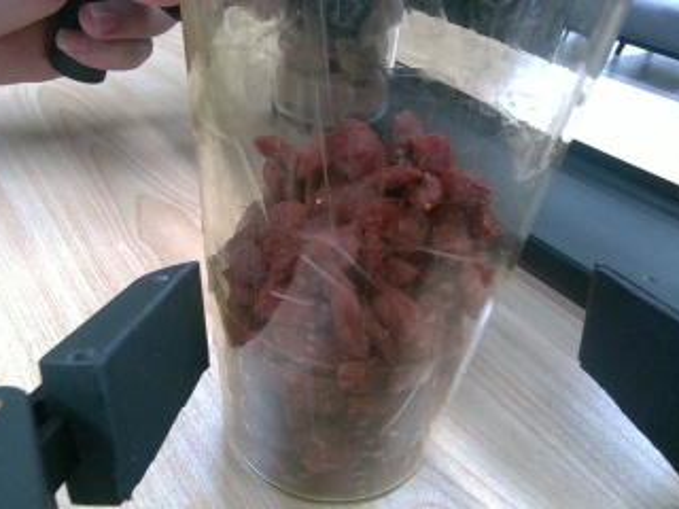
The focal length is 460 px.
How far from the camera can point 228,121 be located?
3.07 inches

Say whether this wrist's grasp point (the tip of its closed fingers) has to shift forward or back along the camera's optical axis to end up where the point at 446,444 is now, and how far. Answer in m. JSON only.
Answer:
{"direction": "forward", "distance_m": 0.030}

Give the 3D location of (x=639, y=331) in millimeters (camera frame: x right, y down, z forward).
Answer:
(55, 14, 82)

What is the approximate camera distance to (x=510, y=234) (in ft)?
0.28

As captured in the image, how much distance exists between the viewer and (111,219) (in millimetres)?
211

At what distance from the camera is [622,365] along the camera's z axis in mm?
87

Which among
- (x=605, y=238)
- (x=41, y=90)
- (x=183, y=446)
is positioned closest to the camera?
(x=183, y=446)

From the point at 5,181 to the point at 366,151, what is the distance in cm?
22.8

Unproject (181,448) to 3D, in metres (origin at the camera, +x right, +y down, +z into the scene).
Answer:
(-0.045, 0.056, 0.134)

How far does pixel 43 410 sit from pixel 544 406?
148 millimetres

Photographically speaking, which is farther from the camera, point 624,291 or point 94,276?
point 94,276

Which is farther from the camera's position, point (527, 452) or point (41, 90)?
point (41, 90)

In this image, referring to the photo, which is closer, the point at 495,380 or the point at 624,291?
the point at 624,291

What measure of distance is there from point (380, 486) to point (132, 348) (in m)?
0.08

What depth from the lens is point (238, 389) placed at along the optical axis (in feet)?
0.32

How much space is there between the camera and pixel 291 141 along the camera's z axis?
7.3 centimetres

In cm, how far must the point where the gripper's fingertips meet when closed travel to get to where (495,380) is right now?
7.7

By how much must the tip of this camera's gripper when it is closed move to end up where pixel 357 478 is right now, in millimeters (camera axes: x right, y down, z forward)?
(-8, 51, 7)

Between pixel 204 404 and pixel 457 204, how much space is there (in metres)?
0.11

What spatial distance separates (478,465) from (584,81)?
0.11m

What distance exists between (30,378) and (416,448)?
0.391ft

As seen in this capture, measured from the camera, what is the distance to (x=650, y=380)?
0.08 m

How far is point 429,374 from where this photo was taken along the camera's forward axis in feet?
0.33

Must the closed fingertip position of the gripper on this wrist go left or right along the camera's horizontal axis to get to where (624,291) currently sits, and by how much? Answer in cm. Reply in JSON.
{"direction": "right", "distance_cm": 4.2}

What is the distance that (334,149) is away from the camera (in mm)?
72

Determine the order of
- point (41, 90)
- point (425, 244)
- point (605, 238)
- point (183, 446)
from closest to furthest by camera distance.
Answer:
point (425, 244), point (183, 446), point (605, 238), point (41, 90)

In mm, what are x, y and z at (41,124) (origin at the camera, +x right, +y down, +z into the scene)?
(-176, -77, 278)
